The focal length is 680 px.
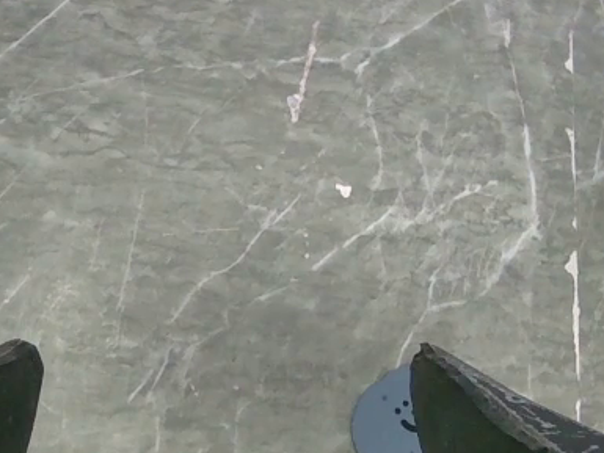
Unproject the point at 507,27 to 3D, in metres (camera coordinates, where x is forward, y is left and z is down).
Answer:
(0.614, -0.177, -0.171)

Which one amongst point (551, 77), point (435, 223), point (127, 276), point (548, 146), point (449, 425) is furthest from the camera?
point (551, 77)

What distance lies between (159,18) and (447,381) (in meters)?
0.472

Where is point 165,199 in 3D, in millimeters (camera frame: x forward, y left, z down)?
(462, 94, -18)

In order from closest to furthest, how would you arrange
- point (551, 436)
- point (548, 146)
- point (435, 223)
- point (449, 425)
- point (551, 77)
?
point (551, 436) < point (449, 425) < point (435, 223) < point (548, 146) < point (551, 77)

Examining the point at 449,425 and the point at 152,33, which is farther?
the point at 152,33

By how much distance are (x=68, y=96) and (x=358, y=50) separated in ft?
0.762

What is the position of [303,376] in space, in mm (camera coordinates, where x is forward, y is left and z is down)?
(427, -1, 96)

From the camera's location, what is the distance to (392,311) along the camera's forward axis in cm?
46.3

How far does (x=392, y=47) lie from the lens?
573 millimetres

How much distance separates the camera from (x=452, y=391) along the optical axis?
4.73 inches

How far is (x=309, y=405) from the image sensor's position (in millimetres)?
419

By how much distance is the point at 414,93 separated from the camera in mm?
556

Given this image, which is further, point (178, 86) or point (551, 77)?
point (551, 77)

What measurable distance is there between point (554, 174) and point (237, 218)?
0.844 feet

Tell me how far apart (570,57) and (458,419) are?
0.567m

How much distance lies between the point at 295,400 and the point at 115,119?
9.24 inches

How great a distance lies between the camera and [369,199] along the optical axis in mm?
499

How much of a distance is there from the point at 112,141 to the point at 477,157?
277mm

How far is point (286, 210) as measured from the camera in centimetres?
48.0

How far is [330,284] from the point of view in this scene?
0.461m

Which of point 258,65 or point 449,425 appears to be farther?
point 258,65

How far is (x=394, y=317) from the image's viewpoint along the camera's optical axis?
0.461 m
